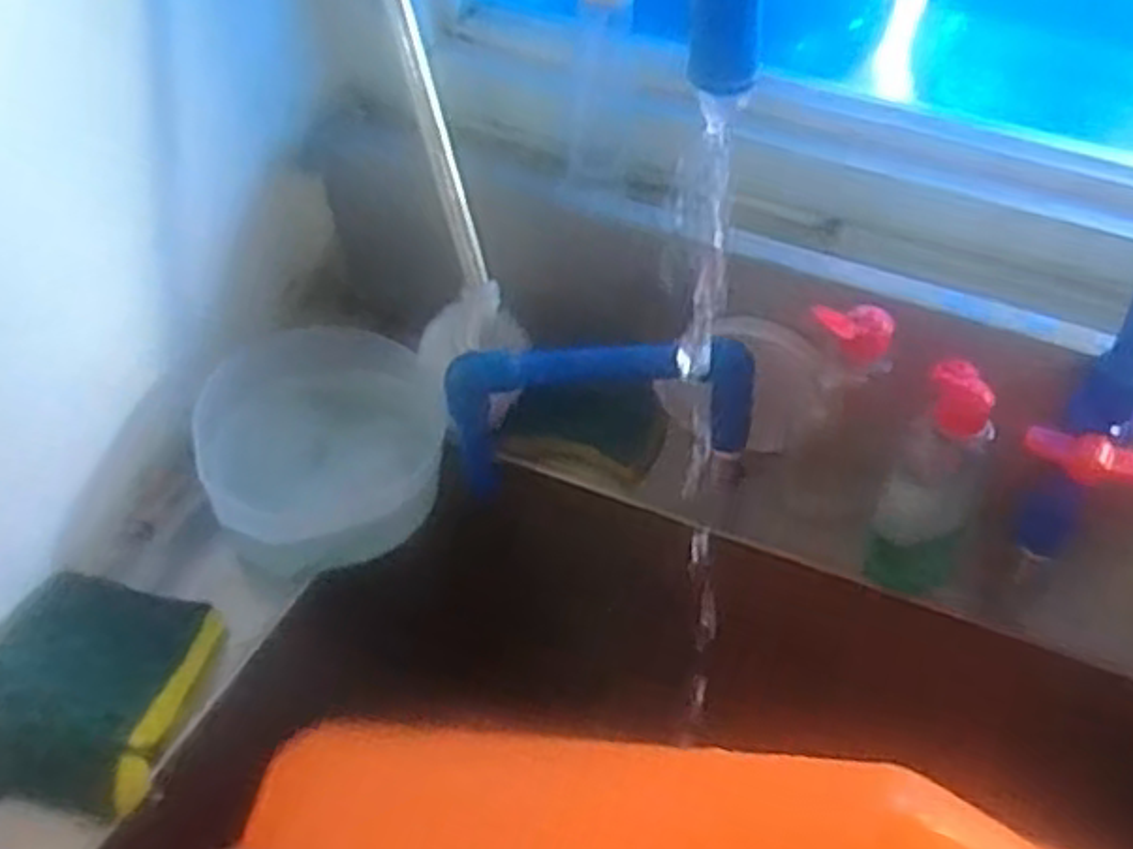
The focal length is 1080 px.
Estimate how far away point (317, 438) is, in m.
0.641
